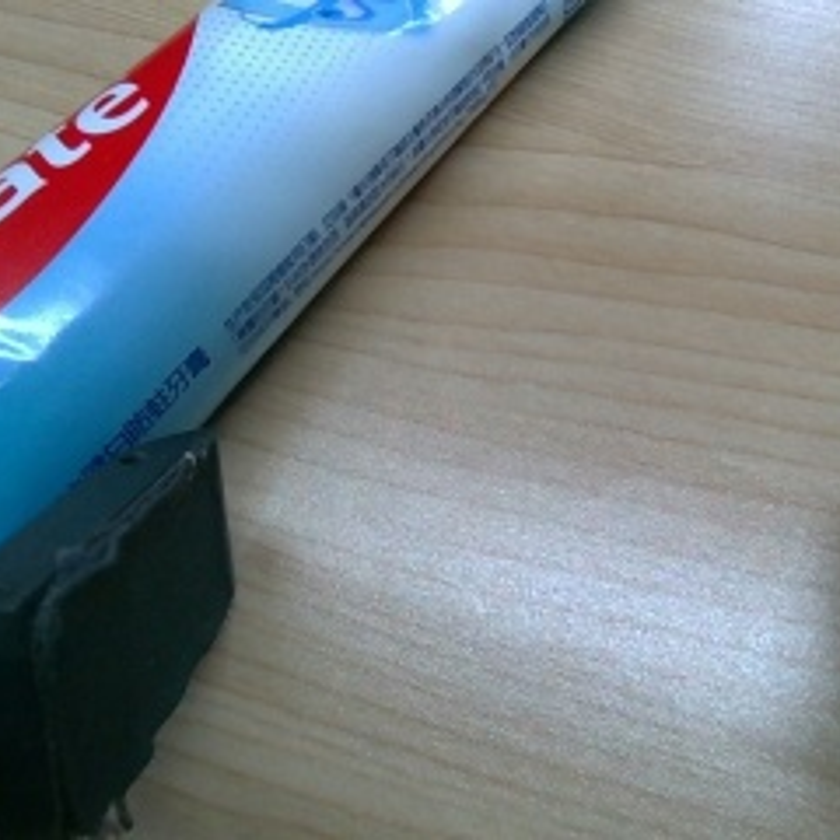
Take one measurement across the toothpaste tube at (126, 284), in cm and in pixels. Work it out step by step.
Physical span ~ 3.8 cm
Endpoints: (22, 156), (218, 398)
Span in pixels = sqrt((218 - 22)**2 + (398 - 156)**2) = 311 px
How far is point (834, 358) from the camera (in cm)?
11.8
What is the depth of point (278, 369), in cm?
11.7
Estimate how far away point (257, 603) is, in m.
0.101
